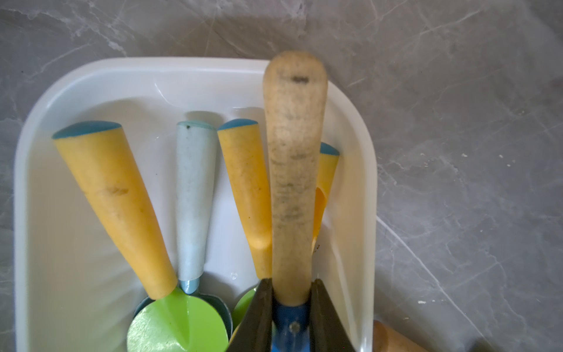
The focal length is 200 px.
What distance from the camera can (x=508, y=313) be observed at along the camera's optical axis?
16.0 cm

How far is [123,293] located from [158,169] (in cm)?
8.2

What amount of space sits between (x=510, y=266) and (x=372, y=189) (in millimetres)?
167

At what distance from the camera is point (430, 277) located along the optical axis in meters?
0.16

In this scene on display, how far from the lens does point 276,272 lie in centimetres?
8.7

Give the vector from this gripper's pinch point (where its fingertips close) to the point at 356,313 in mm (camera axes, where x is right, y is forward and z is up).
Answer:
(35, 4, -13)

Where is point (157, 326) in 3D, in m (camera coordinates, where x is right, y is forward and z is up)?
(-0.091, 0.140, -0.099)

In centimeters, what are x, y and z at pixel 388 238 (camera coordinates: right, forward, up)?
(8.3, 15.7, -4.6)

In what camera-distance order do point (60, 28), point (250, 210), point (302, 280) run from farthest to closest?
point (60, 28) > point (250, 210) > point (302, 280)

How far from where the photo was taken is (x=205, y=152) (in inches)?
5.13

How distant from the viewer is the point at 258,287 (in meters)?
0.09

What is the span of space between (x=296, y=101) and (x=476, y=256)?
19.7cm

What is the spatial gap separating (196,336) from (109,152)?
0.13 m

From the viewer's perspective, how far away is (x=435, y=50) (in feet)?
0.51

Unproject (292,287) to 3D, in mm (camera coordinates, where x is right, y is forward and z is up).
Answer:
(3, 86, -45)

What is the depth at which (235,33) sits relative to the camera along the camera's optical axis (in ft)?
0.50

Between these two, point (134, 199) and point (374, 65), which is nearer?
point (134, 199)

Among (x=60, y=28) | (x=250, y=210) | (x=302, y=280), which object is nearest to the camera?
(x=302, y=280)

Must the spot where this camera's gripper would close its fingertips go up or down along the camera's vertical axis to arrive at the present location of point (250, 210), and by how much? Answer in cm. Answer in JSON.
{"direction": "up", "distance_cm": 3.0}

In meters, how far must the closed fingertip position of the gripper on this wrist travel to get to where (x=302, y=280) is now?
0.01

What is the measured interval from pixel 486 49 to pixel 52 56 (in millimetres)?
339

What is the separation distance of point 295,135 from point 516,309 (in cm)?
23.6

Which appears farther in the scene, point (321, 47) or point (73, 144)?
point (321, 47)

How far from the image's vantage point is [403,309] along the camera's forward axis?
0.521ft

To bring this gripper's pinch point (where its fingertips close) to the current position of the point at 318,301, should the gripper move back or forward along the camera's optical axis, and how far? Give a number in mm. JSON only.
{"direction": "back", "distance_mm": 18}

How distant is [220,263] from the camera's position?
0.513ft

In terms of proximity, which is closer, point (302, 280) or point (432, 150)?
point (302, 280)
